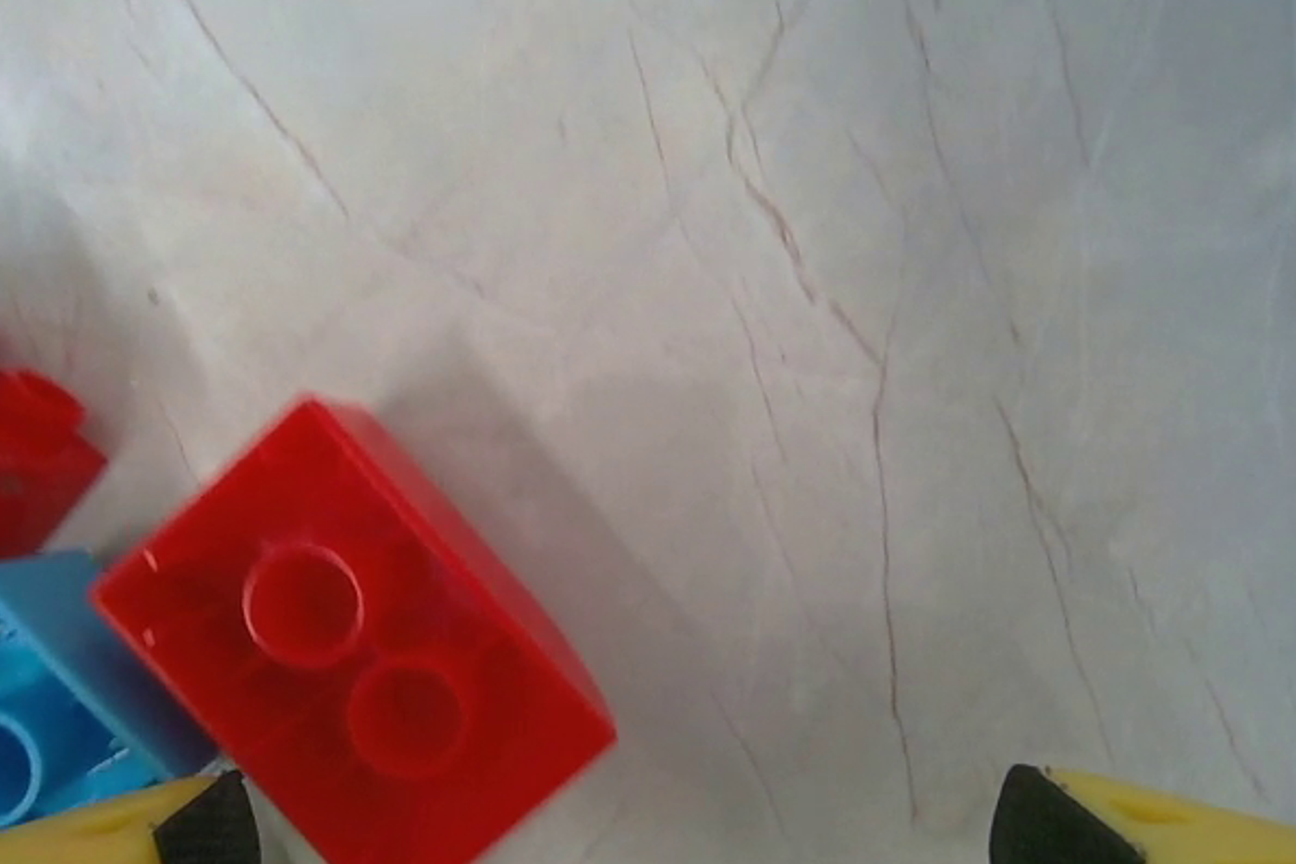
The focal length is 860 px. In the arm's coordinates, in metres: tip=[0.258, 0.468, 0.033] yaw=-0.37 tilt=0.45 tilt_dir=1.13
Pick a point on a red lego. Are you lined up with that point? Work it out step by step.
Red lego: pixel (321, 608)
Spot straight below the gripper: (616, 766)
Offset right in the picture ≈ -0.031 m
Offset up in the picture ≈ 0.024 m
Picture right, in the arm's axes = (cos(yaw), sin(yaw)) = (cos(-0.37), sin(-0.37)) = (0.932, -0.362)
Picture up, in the arm's axes = (-sin(yaw), cos(yaw)) = (0.362, 0.932)
Move = offset right × picture right + offset up × picture up = -0.031 × (0.932, -0.362) + 0.024 × (0.362, 0.932) = (-0.020, 0.034) m
Target = tip + move = (0.258, 0.468) + (-0.020, 0.034) = (0.238, 0.502) m
Length of the move = √((-0.020)² + 0.034²) = 0.039 m
Lined up (within 0.02 m)? 0.039 ≥ 0.02, so no
